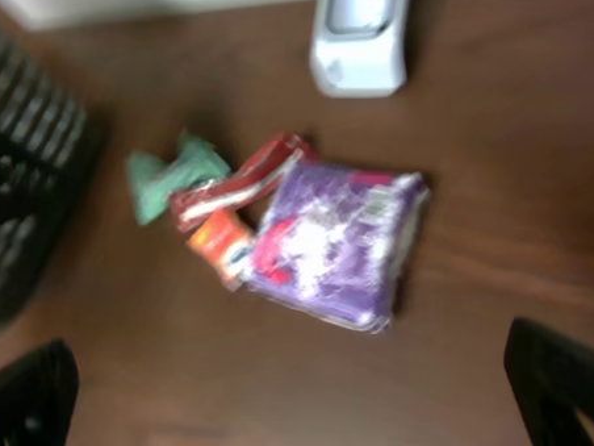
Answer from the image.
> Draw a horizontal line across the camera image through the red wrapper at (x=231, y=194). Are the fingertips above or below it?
Below.
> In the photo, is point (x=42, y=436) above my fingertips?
No.
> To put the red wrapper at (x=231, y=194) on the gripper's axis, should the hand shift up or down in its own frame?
Down.
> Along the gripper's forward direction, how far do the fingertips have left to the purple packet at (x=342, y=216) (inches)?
10in.
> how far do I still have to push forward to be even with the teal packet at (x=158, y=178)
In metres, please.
0.38m.
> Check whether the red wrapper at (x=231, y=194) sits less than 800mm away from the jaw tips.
Yes.
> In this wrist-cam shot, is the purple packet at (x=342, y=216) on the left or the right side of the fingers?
Right.
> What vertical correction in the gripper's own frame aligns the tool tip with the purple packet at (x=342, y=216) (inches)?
Down 3in.
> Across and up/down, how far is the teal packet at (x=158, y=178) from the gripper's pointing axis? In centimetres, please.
Left 14cm, then down 10cm.
